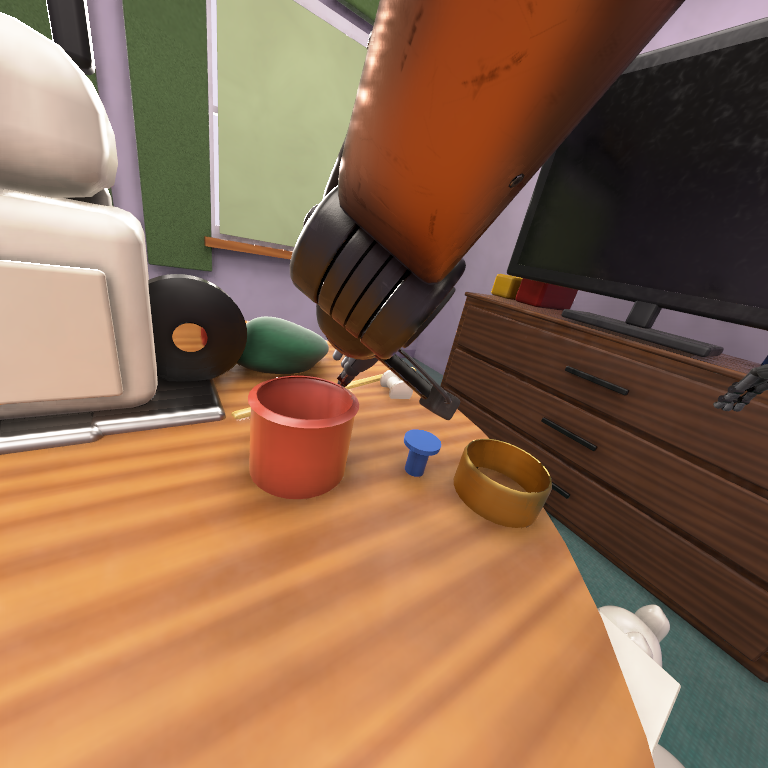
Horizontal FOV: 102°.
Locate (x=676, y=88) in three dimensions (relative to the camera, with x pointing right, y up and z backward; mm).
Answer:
(1016, 1027, -1076)

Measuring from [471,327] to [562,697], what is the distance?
1.67m

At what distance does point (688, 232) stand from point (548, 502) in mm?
1183

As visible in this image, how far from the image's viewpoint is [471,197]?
0.278ft

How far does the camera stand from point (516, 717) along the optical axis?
187mm

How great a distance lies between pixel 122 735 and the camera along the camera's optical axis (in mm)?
151

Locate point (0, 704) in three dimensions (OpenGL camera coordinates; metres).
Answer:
(-0.189, -0.158, -0.153)

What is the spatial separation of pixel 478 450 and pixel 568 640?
7.89 inches

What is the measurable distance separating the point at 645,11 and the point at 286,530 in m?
0.32

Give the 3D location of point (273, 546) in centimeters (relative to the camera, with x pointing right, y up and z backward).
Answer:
(-9.1, -13.4, -25.5)

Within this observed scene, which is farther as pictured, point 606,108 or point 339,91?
point 339,91

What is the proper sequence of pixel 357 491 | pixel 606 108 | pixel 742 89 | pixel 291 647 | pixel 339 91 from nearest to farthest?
pixel 291 647 < pixel 357 491 < pixel 742 89 < pixel 606 108 < pixel 339 91

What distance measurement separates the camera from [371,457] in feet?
1.27

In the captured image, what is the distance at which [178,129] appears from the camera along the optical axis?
1581mm

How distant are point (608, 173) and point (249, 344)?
1.56 meters

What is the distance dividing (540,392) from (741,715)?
109.8 cm

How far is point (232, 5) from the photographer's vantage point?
149.4cm

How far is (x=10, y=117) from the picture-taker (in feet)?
0.80

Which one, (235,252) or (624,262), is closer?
(624,262)

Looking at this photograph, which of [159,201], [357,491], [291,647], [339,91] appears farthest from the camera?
[339,91]

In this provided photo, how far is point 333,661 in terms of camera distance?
0.19 meters

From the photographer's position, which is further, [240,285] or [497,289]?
[240,285]

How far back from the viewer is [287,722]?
166mm
